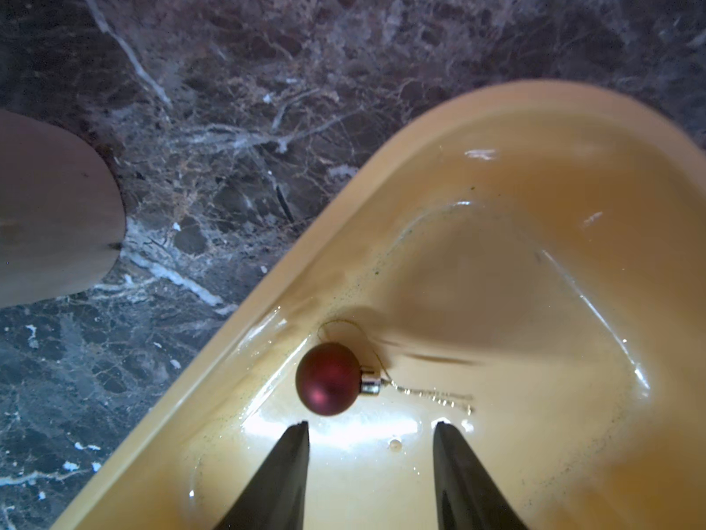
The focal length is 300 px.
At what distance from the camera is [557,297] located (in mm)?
124

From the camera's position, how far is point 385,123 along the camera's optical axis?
130mm

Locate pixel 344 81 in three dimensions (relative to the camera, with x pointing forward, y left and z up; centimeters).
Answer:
(13.1, 0.3, 7.4)

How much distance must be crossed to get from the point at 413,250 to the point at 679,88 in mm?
121

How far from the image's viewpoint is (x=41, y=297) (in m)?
0.138

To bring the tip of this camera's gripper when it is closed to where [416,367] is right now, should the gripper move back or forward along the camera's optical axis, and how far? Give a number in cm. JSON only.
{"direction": "forward", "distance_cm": 4.1}

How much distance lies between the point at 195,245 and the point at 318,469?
0.389 feet

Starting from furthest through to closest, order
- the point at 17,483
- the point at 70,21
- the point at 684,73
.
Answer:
the point at 17,483 > the point at 70,21 > the point at 684,73

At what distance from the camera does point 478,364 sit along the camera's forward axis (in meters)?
0.131

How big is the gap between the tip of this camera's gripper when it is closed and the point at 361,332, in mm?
50

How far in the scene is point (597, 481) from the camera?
12.4 centimetres

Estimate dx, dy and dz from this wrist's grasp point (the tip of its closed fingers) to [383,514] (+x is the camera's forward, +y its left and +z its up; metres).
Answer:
(0.049, -0.009, -0.062)

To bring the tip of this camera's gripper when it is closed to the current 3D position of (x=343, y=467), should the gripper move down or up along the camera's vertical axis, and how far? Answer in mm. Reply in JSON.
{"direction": "down", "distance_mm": 40}

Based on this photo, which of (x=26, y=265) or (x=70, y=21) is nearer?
(x=26, y=265)

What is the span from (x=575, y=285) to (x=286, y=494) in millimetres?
130

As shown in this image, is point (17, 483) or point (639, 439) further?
point (17, 483)

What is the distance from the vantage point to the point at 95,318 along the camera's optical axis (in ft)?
0.520

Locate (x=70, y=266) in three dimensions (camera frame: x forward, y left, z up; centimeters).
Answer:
(13.4, 12.0, -0.1)

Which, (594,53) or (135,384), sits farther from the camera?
(135,384)

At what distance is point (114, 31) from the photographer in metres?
0.143

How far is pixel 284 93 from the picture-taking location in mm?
135

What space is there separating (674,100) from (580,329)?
0.306 feet

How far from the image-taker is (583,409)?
126mm

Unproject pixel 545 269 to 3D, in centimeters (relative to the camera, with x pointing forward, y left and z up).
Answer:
(12.3, -8.3, -0.2)

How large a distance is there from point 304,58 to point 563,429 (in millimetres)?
193

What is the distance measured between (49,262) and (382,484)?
16.9 centimetres

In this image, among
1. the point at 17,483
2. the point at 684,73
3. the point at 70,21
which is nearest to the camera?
the point at 684,73
